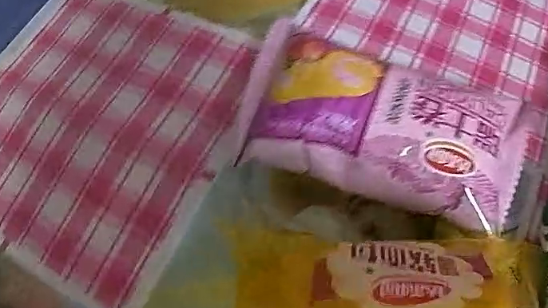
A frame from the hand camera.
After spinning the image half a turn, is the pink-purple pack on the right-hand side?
No.

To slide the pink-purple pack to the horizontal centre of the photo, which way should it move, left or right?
Left.

